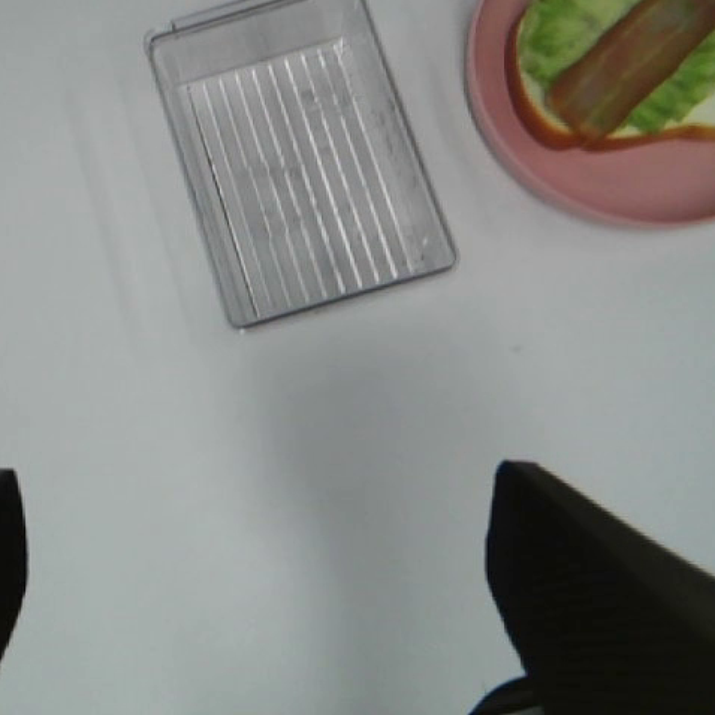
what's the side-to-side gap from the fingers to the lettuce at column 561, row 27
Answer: right: 7 inches
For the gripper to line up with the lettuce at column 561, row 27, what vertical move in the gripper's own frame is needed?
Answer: up: 3 inches
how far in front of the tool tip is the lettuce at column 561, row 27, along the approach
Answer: ~15 inches
